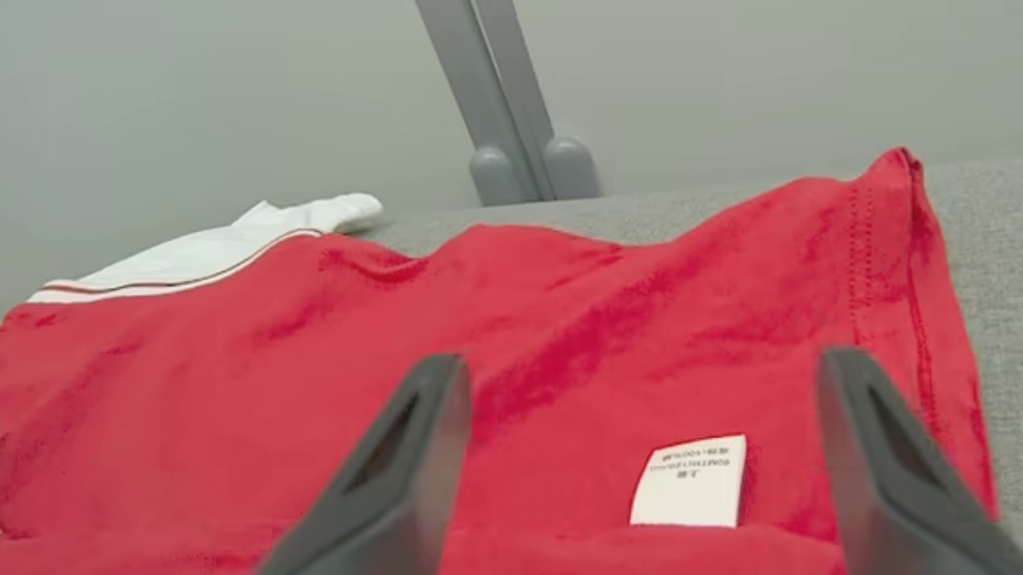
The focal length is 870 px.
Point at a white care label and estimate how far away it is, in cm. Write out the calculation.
Position in the image: (691, 475)
Opposite edges: (640, 478), (740, 481)
Span in pixels = √((740 − 640)² + (481 − 478)²) = 100 px
True span ≈ 2.6 cm
Depth = focal length × true span / span in pixels = 870 × 2.6 / 100 = 22.6 cm
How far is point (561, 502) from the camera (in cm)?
23.6
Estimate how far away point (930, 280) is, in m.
0.279
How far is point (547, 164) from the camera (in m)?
0.741
